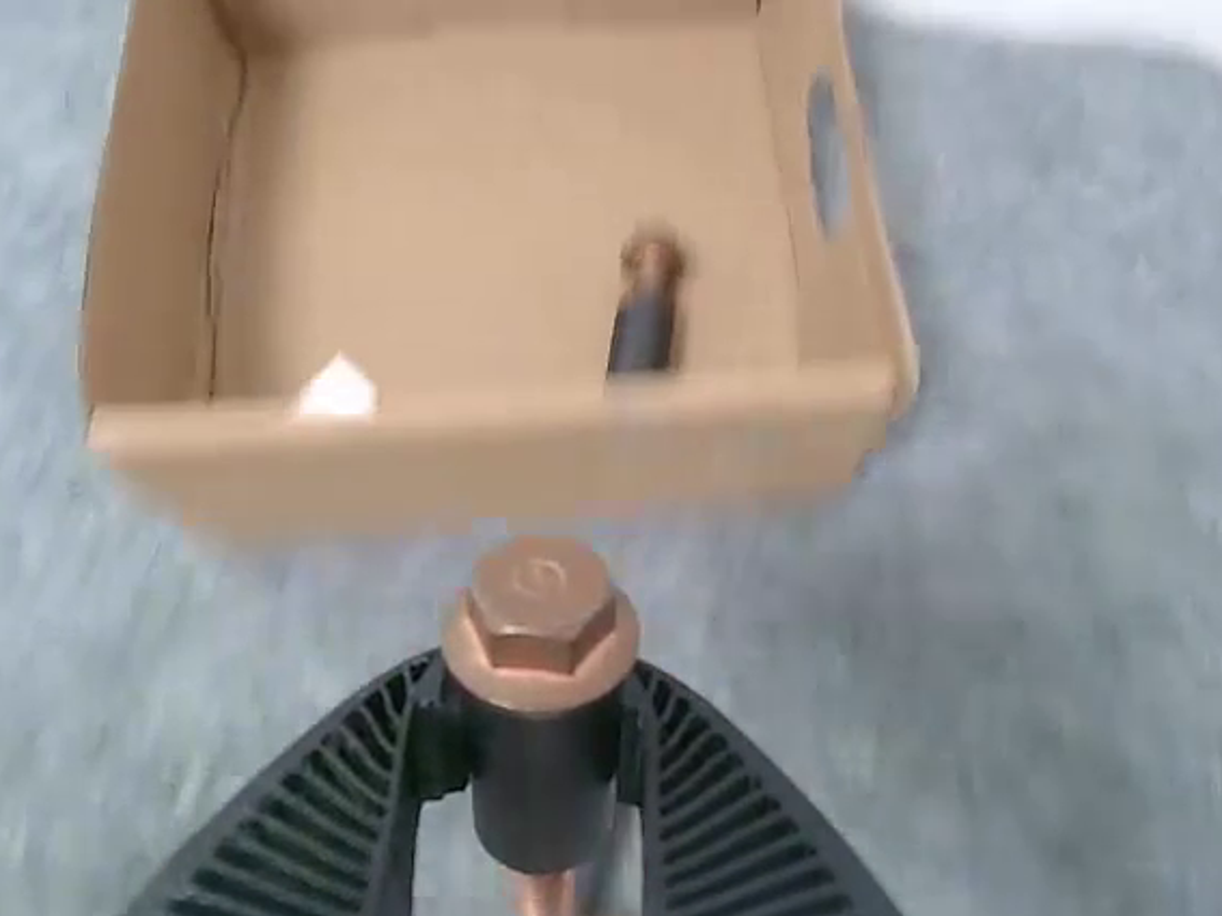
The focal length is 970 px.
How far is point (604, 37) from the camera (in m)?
0.35
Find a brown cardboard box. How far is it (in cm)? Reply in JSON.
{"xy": [406, 188], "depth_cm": 32.5}
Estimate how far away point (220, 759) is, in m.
0.26
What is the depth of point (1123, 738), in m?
0.26
